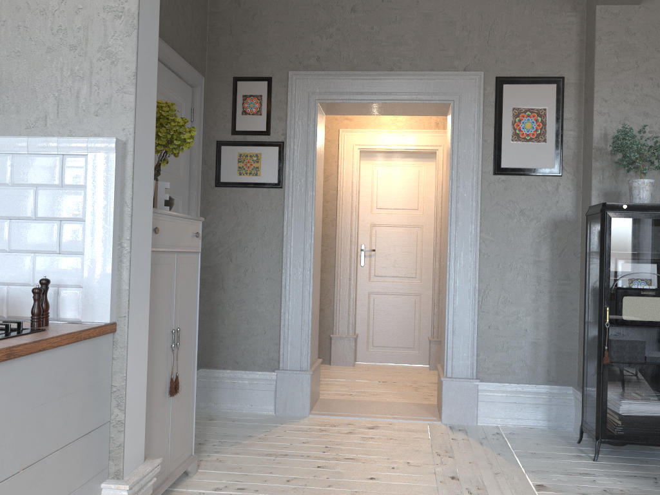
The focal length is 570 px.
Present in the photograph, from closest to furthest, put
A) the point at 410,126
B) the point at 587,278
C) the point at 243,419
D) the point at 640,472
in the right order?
the point at 640,472
the point at 587,278
the point at 243,419
the point at 410,126

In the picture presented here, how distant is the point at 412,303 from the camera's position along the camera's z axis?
5.90 meters

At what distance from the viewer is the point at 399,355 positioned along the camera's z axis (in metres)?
5.90

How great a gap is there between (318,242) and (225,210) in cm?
70

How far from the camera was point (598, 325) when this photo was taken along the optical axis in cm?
325

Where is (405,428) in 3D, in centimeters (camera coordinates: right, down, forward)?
(33, 118, 372)

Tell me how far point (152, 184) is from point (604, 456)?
113 inches

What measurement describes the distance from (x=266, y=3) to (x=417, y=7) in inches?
42.3

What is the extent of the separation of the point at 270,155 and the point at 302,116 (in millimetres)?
354

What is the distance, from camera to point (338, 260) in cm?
579

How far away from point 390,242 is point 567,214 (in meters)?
2.33

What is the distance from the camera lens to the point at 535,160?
3.88m

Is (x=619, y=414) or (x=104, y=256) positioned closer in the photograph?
(x=104, y=256)

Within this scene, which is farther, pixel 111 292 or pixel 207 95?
pixel 207 95

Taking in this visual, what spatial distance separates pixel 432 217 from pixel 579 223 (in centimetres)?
218

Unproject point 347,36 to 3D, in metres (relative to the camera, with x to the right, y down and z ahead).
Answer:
(-0.05, -1.48, 4.01)

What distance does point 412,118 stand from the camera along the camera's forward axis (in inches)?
227

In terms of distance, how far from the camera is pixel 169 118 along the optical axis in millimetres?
2704

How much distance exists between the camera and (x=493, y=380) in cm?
388

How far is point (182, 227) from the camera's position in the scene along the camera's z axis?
2652 millimetres

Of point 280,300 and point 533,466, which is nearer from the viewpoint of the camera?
point 533,466

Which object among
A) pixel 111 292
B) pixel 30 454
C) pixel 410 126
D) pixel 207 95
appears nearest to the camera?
pixel 30 454

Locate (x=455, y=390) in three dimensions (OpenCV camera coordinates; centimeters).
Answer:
(68, 96, 386)
